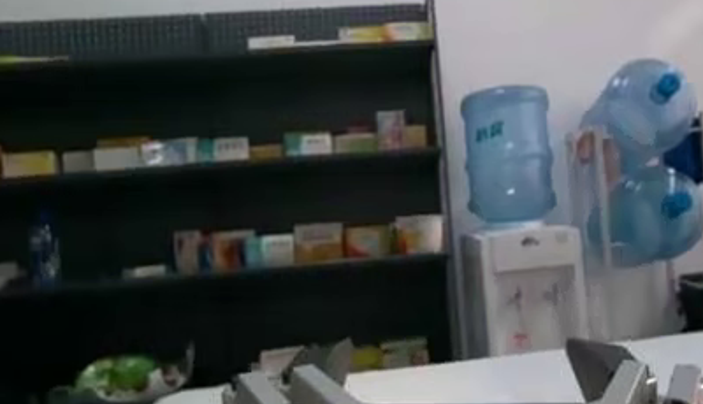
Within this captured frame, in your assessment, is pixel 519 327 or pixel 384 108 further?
pixel 384 108

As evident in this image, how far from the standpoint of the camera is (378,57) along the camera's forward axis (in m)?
1.77

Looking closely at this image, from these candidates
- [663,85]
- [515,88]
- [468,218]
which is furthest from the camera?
[468,218]

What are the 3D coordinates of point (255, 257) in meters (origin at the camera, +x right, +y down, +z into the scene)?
(-0.290, 0.174, 1.867)

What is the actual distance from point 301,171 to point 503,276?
73.1cm

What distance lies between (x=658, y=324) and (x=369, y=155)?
120.7 cm

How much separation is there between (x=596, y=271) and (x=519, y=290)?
0.52 metres

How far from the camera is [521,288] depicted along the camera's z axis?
5.138ft

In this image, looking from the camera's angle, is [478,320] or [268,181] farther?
[268,181]

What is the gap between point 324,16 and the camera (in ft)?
6.36

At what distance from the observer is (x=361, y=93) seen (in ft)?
6.30

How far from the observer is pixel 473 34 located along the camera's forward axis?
1937 millimetres

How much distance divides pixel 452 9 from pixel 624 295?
1.17 metres

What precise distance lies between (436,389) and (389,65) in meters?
1.41

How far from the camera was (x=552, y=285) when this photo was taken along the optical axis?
1571mm

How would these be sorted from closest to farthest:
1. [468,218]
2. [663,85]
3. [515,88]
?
[663,85]
[515,88]
[468,218]

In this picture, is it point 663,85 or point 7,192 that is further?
point 7,192

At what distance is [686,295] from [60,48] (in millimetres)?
2189

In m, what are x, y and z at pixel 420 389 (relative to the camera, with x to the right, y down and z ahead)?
(0.073, 0.193, 0.589)

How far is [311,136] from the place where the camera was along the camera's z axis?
1804 mm

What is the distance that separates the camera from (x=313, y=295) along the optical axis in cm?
193.1

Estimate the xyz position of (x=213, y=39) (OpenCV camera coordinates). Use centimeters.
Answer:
(-43.3, -52.1, 195.3)

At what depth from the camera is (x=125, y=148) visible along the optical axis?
5.839ft
